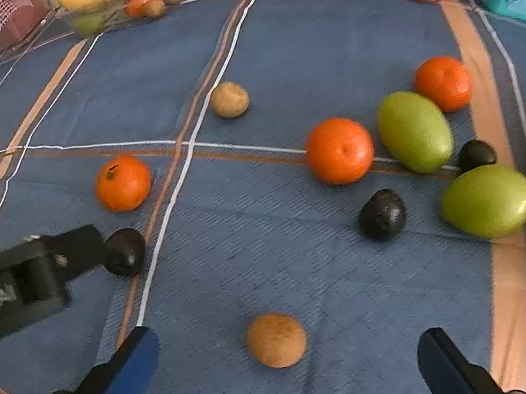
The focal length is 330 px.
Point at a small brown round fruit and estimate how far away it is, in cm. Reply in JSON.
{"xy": [276, 340], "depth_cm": 14.2}
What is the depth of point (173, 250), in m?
0.186
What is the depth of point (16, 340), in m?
0.174
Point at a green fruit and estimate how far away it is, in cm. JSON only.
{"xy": [414, 130], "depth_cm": 16.2}
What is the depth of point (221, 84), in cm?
20.7
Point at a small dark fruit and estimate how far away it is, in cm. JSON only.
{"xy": [384, 215], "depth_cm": 15.9}
